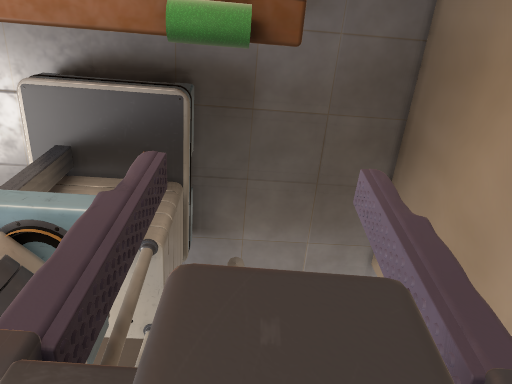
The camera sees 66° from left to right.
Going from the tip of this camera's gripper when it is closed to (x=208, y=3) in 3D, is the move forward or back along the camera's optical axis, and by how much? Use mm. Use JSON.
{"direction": "forward", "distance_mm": 486}

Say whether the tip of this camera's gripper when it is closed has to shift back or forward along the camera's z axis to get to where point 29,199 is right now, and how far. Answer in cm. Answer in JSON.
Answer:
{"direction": "forward", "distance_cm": 33.9}

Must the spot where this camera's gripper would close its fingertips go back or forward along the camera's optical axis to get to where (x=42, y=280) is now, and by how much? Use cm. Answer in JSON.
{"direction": "back", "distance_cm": 7.9}

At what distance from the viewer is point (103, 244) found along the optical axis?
105 mm

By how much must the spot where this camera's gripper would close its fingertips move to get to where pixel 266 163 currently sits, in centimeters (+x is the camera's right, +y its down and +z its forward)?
(4.1, -11.3, 147.2)

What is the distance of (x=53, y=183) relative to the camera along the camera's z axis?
4.050 feet

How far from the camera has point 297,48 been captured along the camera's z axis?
1450 millimetres

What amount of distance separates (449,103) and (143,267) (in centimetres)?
106.3

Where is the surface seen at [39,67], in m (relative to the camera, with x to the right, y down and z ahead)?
(-0.797, -0.458, 1.449)

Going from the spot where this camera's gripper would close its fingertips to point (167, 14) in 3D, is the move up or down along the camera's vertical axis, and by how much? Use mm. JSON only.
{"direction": "up", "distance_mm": 284}

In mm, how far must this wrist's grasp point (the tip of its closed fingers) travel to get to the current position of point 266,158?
1469

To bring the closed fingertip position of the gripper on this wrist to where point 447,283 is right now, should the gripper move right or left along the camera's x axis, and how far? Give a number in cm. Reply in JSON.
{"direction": "right", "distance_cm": 4.6}

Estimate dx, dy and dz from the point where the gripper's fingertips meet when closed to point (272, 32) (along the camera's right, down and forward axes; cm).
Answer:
(2.8, -28.8, 55.8)

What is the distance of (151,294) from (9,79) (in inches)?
39.23

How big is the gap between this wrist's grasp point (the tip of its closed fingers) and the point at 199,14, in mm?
565

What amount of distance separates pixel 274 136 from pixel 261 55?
1.037ft

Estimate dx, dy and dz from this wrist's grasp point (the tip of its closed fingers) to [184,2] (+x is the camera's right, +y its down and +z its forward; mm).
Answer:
(-121, -307, 481)

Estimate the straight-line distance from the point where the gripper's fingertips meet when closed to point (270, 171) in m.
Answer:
1.491

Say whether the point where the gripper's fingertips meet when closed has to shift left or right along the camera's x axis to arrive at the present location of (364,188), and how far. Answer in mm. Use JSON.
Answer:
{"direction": "right", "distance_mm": 41}

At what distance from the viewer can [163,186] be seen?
16.2 cm
